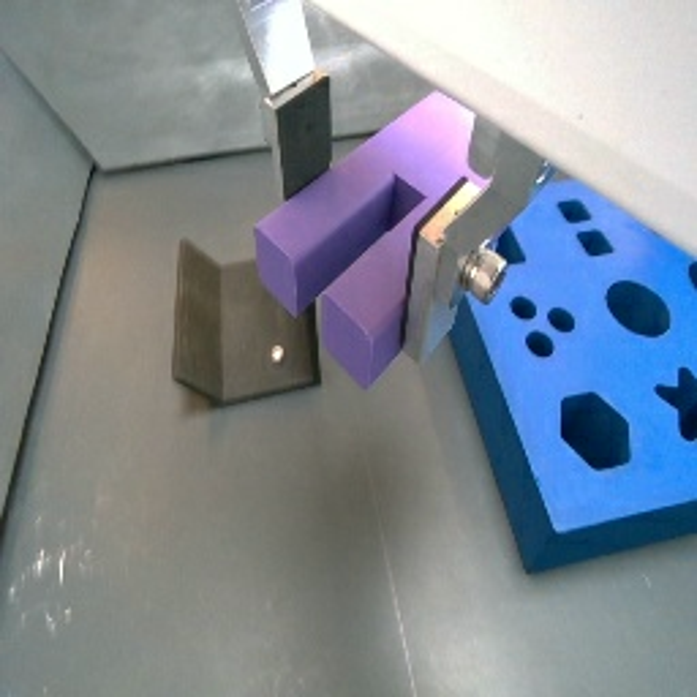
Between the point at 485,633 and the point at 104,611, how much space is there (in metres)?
0.231

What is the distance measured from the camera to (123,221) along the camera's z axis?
1.472 ft

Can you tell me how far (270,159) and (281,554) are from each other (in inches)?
13.94

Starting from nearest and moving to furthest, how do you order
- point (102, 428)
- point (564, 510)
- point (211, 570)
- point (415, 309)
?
1. point (415, 309)
2. point (564, 510)
3. point (211, 570)
4. point (102, 428)

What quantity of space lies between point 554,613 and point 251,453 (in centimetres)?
21.1

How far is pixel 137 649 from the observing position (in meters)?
0.247

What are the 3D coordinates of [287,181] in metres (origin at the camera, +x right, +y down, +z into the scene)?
(-0.018, -0.043, 0.145)

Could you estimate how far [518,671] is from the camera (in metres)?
0.238

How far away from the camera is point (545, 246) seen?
1.117 feet

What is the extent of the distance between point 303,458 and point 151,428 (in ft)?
0.391

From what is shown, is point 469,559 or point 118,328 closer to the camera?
point 469,559

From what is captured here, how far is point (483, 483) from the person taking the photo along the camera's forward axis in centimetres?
29.5

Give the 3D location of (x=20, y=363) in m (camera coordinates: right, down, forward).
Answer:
(-0.254, 0.009, 0.333)

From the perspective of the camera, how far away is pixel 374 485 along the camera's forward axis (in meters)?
0.296

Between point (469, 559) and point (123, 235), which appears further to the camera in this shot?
point (123, 235)

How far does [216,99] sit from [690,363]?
1.605ft

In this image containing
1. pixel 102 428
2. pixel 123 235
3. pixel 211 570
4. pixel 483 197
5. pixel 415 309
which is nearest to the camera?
pixel 483 197

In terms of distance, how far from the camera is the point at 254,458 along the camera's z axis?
0.308m

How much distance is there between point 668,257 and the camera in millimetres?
330

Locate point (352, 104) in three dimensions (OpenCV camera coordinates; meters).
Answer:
(0.014, -0.220, 0.510)

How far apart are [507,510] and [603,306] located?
133 mm

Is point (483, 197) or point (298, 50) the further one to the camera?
point (298, 50)

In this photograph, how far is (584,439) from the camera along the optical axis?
0.291 m
